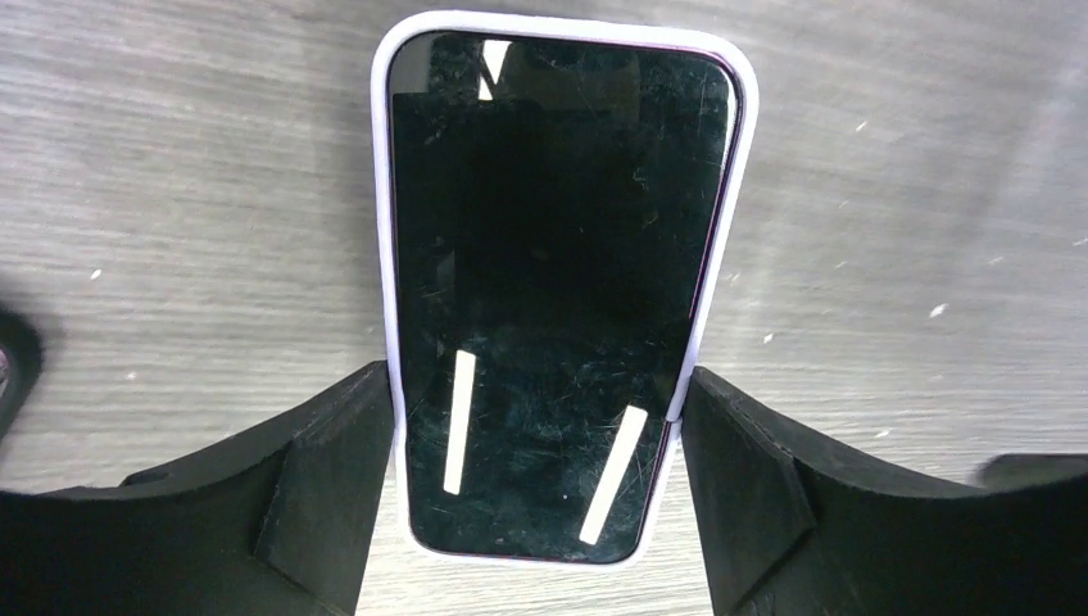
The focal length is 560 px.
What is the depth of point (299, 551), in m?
0.090
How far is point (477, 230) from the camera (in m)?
0.116
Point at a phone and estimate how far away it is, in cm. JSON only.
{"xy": [565, 127], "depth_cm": 10.7}
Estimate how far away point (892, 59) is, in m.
0.172
